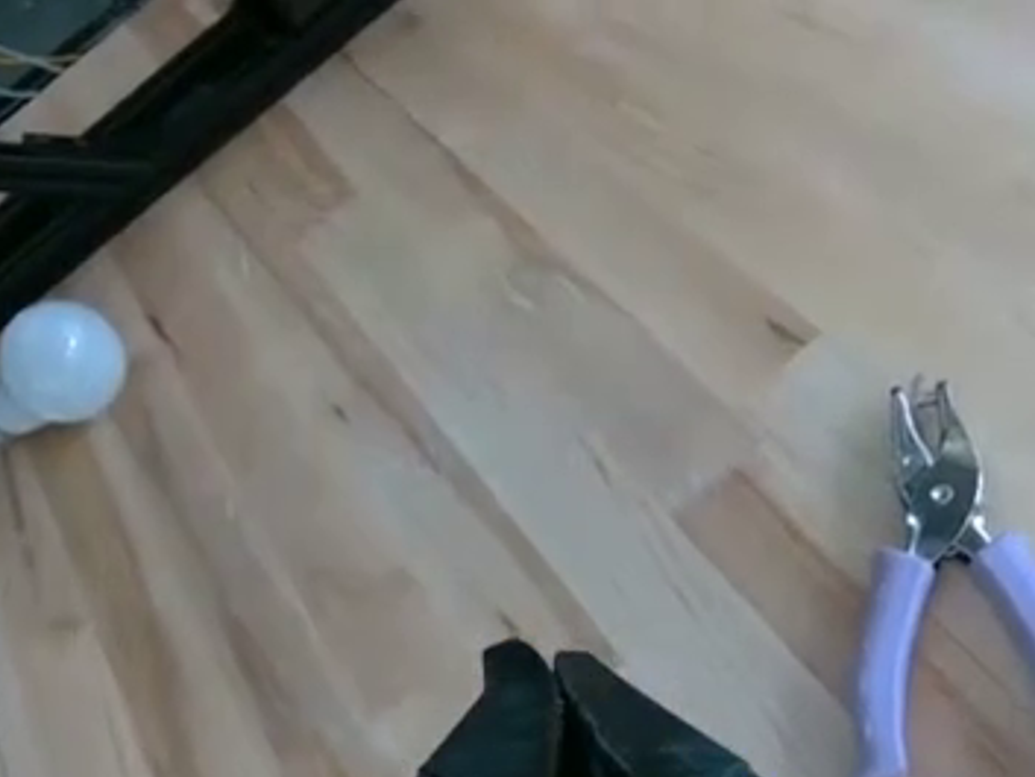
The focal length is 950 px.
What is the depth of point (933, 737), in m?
0.276
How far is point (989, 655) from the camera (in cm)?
27.9
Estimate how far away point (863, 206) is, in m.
0.362
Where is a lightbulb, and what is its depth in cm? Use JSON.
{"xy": [51, 370], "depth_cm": 45.0}
